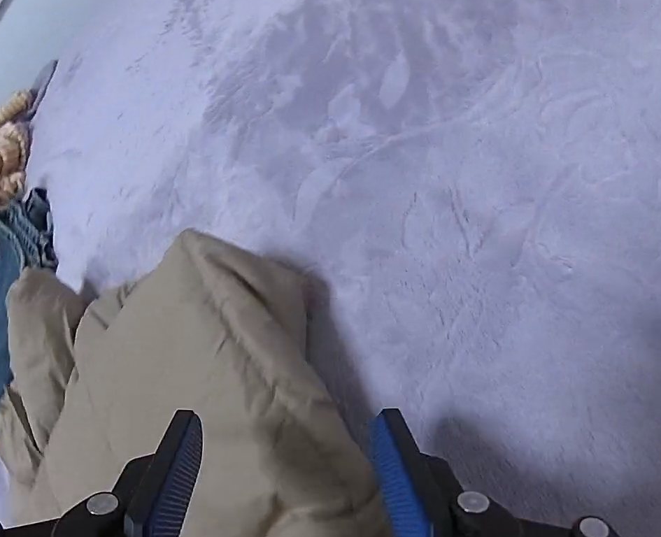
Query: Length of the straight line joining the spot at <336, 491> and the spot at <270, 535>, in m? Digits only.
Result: 0.029
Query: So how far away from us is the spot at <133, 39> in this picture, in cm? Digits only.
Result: 52.1
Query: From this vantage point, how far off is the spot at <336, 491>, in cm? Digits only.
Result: 12.8
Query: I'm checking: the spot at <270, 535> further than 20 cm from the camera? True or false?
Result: false
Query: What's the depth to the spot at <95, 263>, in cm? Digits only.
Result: 31.4
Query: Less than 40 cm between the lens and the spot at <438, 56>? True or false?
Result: true
